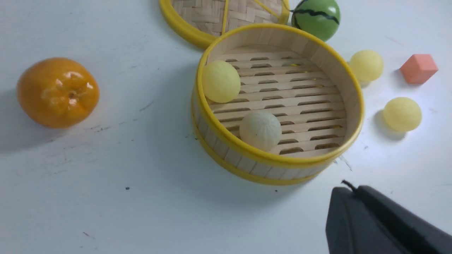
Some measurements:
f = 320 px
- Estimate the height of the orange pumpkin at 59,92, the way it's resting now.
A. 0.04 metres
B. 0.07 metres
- B.
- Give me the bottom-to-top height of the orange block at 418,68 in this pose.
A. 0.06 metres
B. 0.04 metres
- B.
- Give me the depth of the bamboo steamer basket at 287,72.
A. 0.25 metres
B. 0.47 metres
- B.
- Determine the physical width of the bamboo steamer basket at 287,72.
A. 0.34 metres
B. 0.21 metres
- B.
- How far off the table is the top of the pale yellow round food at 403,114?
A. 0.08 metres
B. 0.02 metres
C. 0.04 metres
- C.
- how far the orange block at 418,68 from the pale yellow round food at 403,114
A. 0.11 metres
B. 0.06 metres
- A.
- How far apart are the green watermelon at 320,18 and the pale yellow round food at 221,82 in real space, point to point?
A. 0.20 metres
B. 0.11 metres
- A.
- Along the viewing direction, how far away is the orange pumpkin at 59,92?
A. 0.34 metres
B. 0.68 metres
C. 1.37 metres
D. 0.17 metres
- A.
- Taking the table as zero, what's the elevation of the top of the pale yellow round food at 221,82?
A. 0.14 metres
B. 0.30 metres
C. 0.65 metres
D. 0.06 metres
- D.
